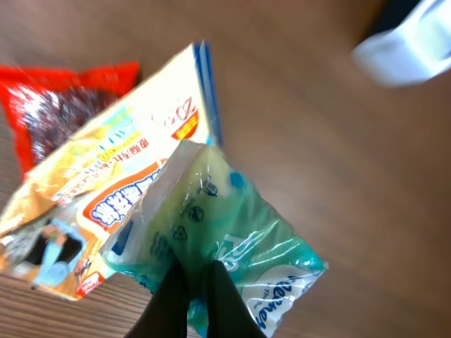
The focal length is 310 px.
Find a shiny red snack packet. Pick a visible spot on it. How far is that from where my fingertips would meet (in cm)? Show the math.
Where the fingertips would meet: pixel (195, 277), depth ≈ 9.5 cm
Shiny red snack packet: pixel (51, 99), depth ≈ 24.9 cm
Forward = object depth - fingertip depth = 24.9 - 9.5 = 15.4 cm
Right of the fingertips ≈ -12.0 cm
Down from the fingertips ≈ -9.2 cm
Distance = √(forward² + right² + down²) = √(15.4² + (-12.0)² + (-9.2)²) = 21.6 cm
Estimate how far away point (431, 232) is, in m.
0.49
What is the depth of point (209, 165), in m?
0.10
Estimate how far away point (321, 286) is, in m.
0.43
